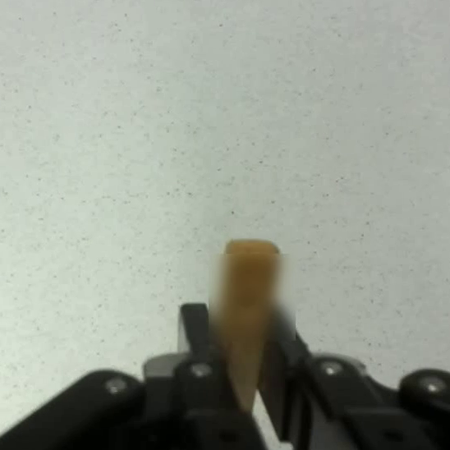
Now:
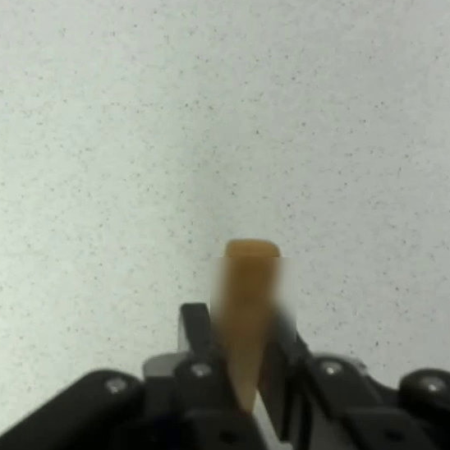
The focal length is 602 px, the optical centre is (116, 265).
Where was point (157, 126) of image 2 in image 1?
[144, 214]
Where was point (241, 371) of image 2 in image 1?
on the gripper
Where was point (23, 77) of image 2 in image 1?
[25, 180]
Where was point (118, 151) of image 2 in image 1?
[112, 238]
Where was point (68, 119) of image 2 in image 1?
[66, 213]
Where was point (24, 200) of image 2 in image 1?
[31, 288]
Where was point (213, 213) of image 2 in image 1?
[200, 287]
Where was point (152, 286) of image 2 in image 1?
[149, 357]
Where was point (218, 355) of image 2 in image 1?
on the gripper
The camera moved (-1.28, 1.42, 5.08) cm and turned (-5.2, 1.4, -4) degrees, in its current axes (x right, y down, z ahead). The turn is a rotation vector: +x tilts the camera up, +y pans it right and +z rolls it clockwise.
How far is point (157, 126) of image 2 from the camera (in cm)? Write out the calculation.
In image 1: (144, 214)
Lens distortion: small
Corrected for the turn = (144, 214) rotated by (5.2, -1.4, 4) degrees = (135, 160)
Disparity in y = 160 - 126 = 34 px
Pixels from centre = 160 - 265 = -105 px
Depth = (focal length * move down - pixels from centre * move ahead) / disparity = (602 * 1.42 - (-105) * 5.08) / 34 = (854.84 - (-533.4)) / 34 = 1388.24 / 34 = 40.8 cm
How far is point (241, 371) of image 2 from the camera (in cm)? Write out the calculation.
In image 1: it moves with the camera, so can't triangulate
Depth by eye ~ 15.1 cm
